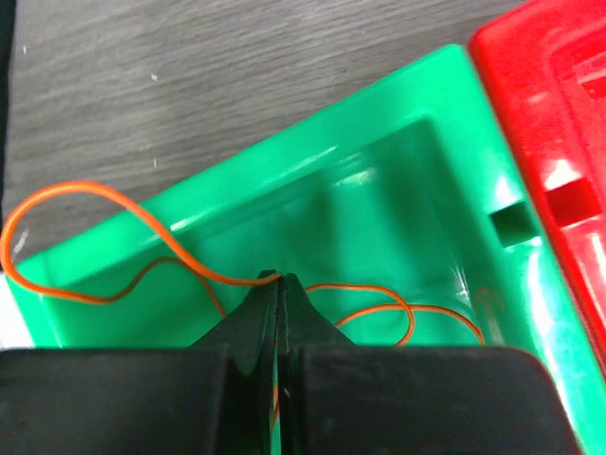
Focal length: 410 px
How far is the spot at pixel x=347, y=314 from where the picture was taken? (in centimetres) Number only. 16
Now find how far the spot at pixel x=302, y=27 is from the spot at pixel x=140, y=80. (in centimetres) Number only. 7
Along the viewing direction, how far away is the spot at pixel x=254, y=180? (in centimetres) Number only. 9
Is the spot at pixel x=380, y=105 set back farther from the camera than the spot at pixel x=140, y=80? no
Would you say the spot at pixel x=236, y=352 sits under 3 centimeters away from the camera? no
